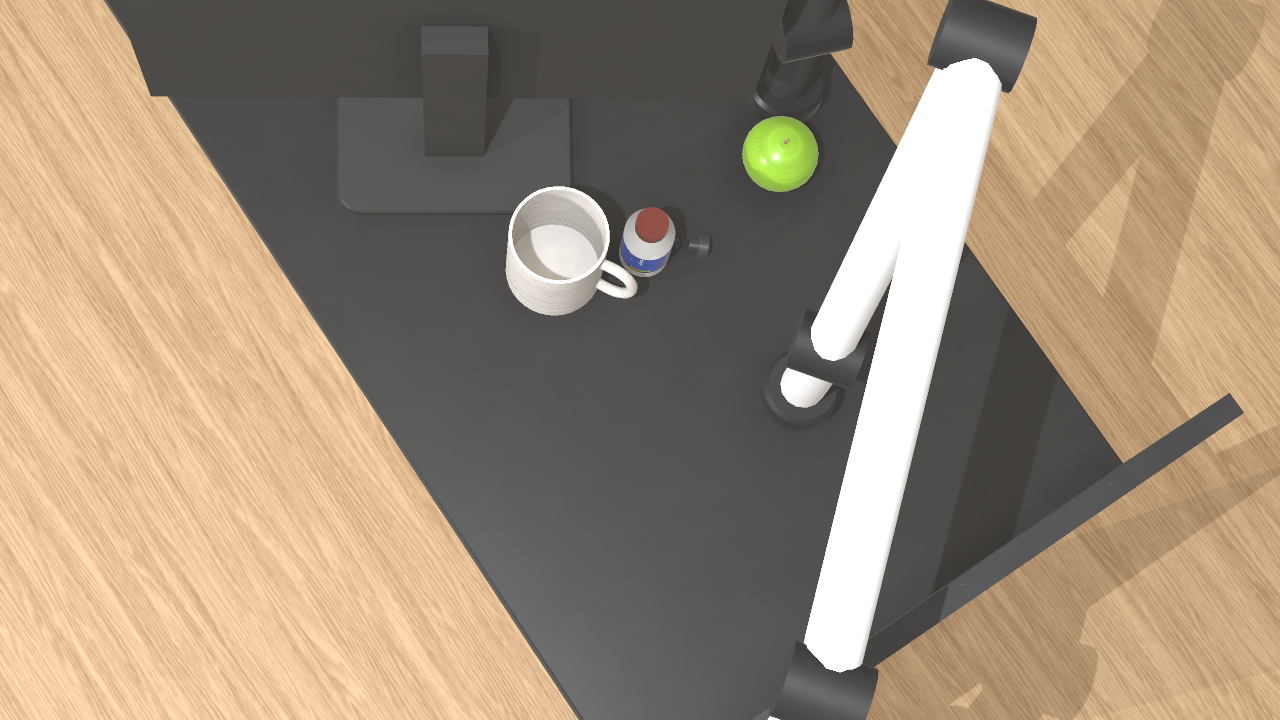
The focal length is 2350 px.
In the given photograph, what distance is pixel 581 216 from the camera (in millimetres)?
2146

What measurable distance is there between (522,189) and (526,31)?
26.2 centimetres

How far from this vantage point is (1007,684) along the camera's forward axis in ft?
9.799

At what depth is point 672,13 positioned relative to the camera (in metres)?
1.928

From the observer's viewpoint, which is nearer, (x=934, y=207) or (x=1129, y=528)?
(x=934, y=207)

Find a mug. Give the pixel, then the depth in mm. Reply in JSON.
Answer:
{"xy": [561, 251], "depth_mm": 2190}

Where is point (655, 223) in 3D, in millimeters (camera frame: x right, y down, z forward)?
(14, -122, 2104)

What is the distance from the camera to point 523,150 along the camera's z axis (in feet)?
7.229

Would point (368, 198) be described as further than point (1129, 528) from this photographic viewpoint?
No

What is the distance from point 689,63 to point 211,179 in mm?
1178

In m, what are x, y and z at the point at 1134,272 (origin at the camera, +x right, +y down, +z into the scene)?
(0.659, -0.117, 3.126)

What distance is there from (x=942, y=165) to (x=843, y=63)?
160.7 cm

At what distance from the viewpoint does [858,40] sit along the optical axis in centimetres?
317.1

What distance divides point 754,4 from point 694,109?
0.330 m

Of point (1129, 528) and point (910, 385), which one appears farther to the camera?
point (1129, 528)

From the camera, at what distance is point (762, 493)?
2.157 meters

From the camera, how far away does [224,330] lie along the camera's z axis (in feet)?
9.880

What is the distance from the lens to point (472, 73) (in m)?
1.979
